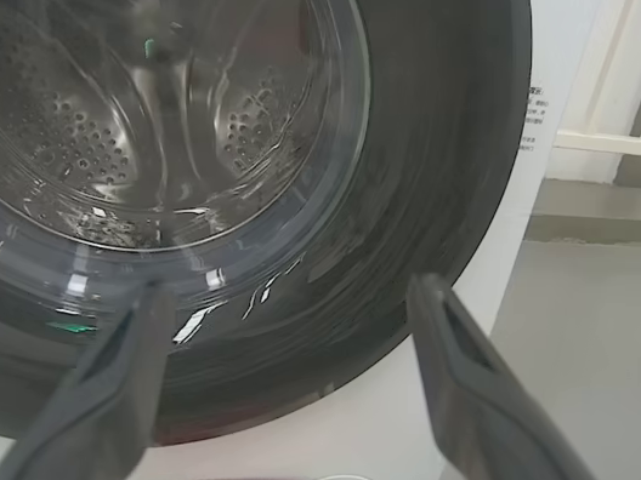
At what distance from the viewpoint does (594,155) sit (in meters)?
1.764

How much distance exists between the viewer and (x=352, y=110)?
393 mm

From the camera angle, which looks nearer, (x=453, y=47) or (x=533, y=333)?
(x=453, y=47)

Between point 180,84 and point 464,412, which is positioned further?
point 180,84

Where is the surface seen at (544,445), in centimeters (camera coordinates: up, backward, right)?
(-2.3, -6.7, 2.5)

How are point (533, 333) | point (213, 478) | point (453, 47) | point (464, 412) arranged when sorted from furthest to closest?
point (533, 333) > point (213, 478) > point (453, 47) > point (464, 412)

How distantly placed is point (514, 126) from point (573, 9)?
0.096m

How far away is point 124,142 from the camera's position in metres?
0.407

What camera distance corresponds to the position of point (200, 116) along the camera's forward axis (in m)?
0.403

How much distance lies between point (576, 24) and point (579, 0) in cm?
1.6

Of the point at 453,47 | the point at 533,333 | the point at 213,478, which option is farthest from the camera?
the point at 533,333

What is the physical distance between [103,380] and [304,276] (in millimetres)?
344

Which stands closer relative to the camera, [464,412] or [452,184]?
[464,412]

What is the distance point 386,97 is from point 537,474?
0.332 meters

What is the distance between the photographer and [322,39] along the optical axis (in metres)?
0.370

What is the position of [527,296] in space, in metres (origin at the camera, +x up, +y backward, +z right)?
(-0.117, -1.205, 0.421)

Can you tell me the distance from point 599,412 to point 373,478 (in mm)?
515

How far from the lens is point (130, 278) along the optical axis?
0.446 meters

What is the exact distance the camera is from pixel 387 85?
0.371 meters

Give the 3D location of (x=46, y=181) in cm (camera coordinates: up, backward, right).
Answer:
(4.1, -41.3, -19.2)

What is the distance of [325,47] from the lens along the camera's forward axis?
0.374m

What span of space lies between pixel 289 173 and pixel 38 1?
7.59 inches

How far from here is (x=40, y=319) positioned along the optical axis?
0.402 metres
